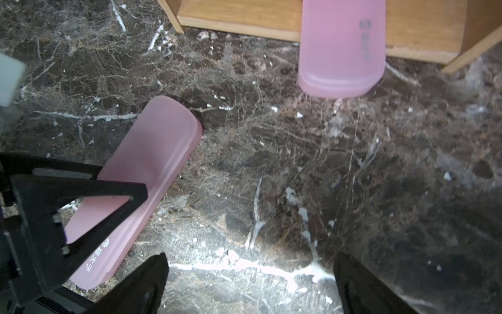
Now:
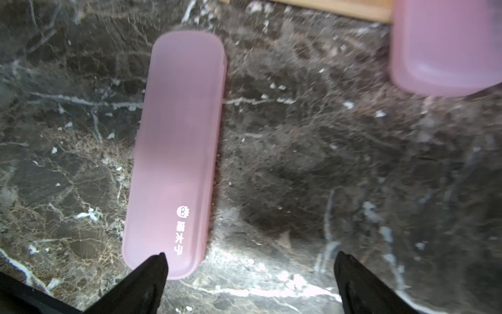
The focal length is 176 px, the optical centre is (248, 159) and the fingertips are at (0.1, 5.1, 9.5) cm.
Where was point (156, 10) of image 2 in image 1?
[129, 42]
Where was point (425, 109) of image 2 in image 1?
[336, 109]
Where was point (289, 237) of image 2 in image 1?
[225, 219]
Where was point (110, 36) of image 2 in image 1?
[94, 64]
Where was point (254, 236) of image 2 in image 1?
[197, 219]
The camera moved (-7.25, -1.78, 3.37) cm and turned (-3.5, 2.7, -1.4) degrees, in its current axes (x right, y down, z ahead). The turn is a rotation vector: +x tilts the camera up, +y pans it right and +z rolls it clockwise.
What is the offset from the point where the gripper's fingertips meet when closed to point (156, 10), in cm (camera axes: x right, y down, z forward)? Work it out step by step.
Match in image 1: (129, 42)
Lens distortion: small
With the camera's turn undone = (129, 42) rotated by (3.5, -2.7, 1.4) degrees = (114, 18)
Disparity in x = 114 - 156 = -42 px
Pixels from centre = 114 - 248 = -134 px
Depth = (focal length · move right - pixels from centre · move ahead) / disparity = (176 · (-7.25) - (-134) · 3.37) / (-42) = (-1276 - (-451.58)) / (-42) = -824.42 / (-42) = 19.6 cm
Right of the camera ≈ -10.2 cm
Down from the camera ≈ -15.5 cm
Offset = (right, down, depth) - fingertips = (-10.2, -15.5, 19.6) - (0.1, 5.1, 9.5) = (-10.3, -20.6, 10.1) cm
Between the fingers? no
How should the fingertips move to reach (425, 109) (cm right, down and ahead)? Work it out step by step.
Match in image 1: (336, 109)
Lens distortion: small
With the camera's turn undone = (336, 109) rotated by (3.5, -2.7, 1.4) degrees = (329, 101)
Disparity in x = 329 - 425 = -96 px
Pixels from centre = 329 - 248 = 81 px
Depth = (focal length · move right - pixels from centre · move ahead) / disparity = (176 · (-7.25) - 81 · 3.37) / (-96) = (-1276 - 272.97) / (-96) = -1548.97 / (-96) = 16.1 cm
Right of the camera ≈ 16.3 cm
Down from the camera ≈ -4.3 cm
Offset = (right, down, depth) - fingertips = (16.3, -4.3, 16.1) - (0.1, 5.1, 9.5) = (16.2, -9.4, 6.6) cm
Between the fingers? no
